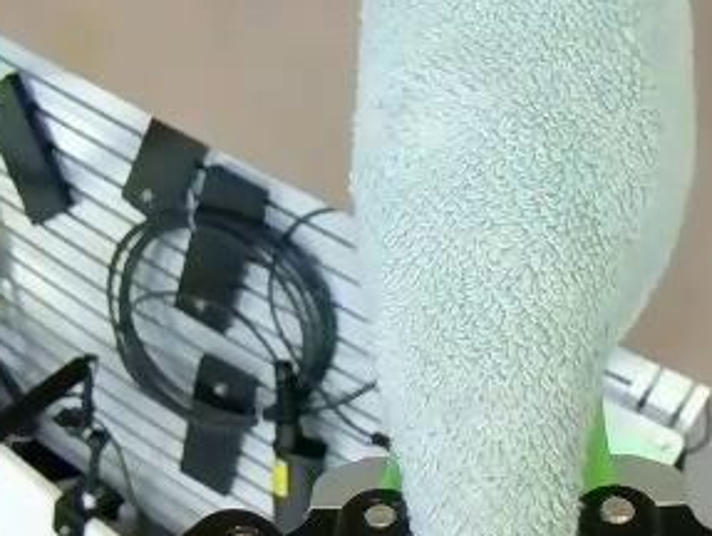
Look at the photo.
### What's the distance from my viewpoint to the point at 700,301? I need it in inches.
20.2 in.

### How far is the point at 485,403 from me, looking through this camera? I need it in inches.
4.2 in.

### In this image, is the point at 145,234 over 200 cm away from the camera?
No.

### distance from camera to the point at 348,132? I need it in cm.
57.2 cm.

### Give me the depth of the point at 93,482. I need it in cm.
94.3 cm.

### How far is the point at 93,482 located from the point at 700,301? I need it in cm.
68.9 cm.

